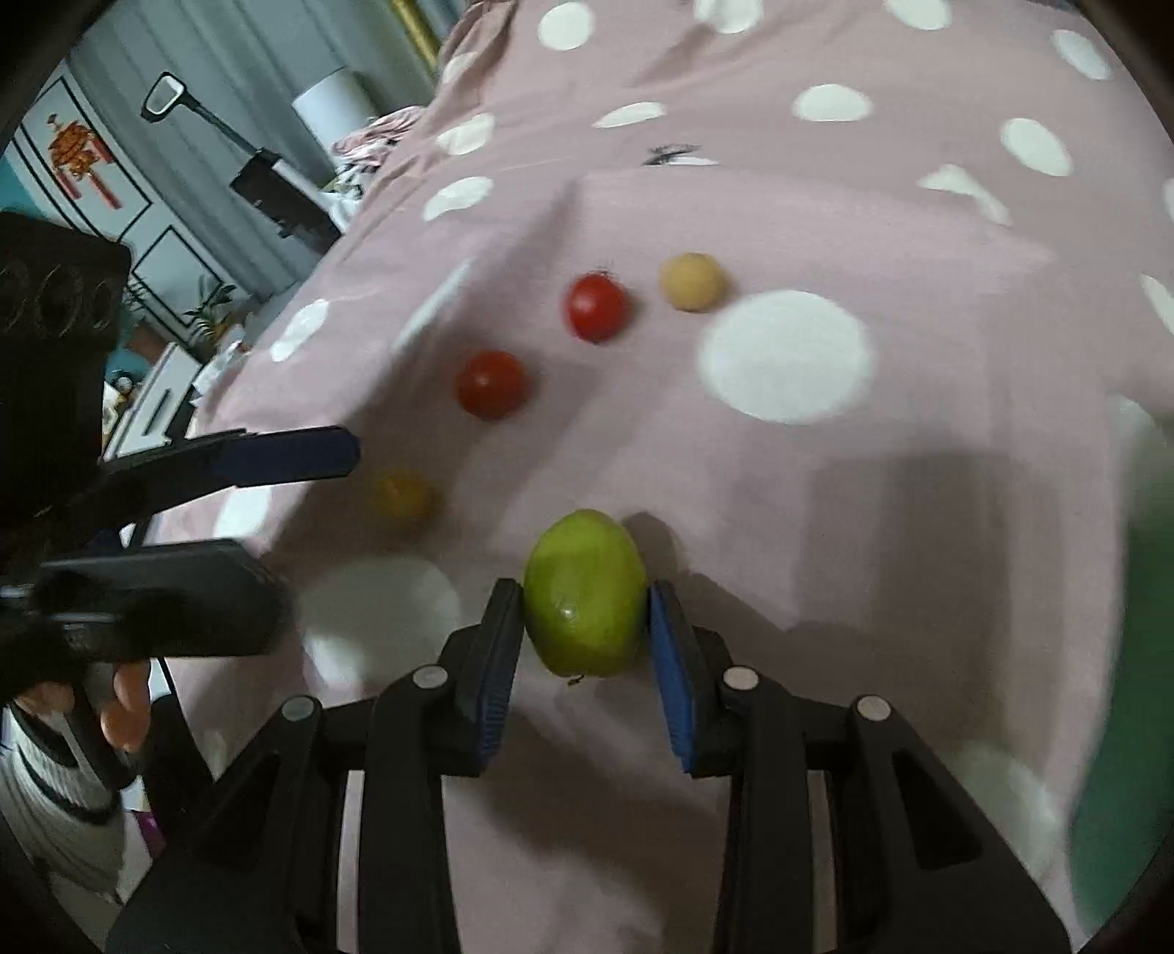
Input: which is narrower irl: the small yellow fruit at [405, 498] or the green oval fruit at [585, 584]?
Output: The small yellow fruit.
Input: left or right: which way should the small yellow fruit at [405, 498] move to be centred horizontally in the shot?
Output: Right.
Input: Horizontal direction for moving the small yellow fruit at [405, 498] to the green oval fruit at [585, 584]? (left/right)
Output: Right.
